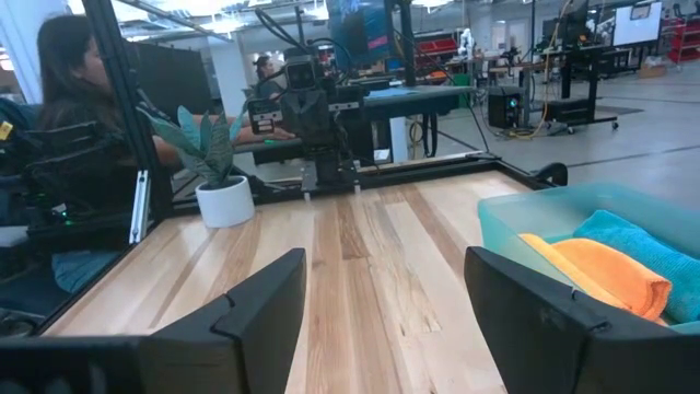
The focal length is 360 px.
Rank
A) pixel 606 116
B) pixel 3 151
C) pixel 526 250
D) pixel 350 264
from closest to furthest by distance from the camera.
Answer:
pixel 526 250, pixel 350 264, pixel 3 151, pixel 606 116

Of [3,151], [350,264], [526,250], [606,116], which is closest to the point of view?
[526,250]

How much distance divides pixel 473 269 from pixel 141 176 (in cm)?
73.4

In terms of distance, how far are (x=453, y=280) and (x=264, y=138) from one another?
15.74 inches

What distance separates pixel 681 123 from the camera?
147.18 inches

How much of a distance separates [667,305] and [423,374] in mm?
229

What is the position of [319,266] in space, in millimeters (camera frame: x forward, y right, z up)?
(475, -43, -90)

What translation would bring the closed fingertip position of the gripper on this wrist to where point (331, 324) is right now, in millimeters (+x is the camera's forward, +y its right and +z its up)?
(251, -31, -109)

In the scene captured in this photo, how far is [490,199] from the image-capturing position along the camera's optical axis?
0.465m

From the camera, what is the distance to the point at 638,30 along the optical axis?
3876 millimetres

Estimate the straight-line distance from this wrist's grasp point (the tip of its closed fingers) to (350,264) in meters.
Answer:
0.368

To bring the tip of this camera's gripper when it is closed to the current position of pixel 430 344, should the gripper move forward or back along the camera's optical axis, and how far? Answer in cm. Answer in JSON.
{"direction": "forward", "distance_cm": 20.8}

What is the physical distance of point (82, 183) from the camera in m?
0.699

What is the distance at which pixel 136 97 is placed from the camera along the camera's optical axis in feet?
2.173

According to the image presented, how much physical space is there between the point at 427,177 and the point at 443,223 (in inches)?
9.16

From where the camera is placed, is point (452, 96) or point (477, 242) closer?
point (477, 242)

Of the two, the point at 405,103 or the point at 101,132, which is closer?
the point at 101,132

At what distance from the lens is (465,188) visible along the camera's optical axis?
68.8cm

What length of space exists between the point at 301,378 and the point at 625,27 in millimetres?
5086

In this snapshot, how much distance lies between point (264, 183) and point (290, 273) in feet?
2.242

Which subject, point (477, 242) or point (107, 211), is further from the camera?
point (107, 211)

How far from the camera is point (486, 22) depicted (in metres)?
4.029

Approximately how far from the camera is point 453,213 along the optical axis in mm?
582

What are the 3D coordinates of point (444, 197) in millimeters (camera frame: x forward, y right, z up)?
(657, 172, 3)

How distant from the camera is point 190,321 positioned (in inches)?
2.43

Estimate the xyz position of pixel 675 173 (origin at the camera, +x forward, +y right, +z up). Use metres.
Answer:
(2.560, 2.359, 0.186)

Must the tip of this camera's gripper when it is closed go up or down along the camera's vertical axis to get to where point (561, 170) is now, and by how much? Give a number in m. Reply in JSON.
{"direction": "up", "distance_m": 0.070}
